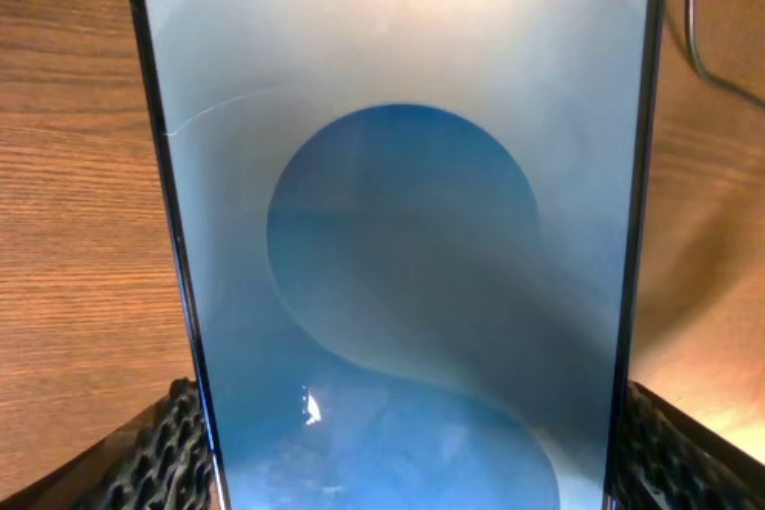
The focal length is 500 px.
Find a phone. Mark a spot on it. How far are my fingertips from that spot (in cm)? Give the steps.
Where the fingertips would meet: pixel (411, 411), depth ~ 9.5 cm
Phone: pixel (401, 97), depth ~ 7.4 cm
Forward = object depth - fingertip depth = 7.4 - 9.5 = -2.1 cm
Right of the fingertips ~ -0.1 cm
Down from the fingertips ~ -5.4 cm
Straight-line distance = sqrt(forward**2 + right**2 + down**2) = sqrt((-2.1)**2 + (-0.1)**2 + (-5.4)**2) = 5.8 cm
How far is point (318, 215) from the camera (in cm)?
7.9
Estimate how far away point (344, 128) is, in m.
0.075
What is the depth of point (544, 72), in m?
0.073
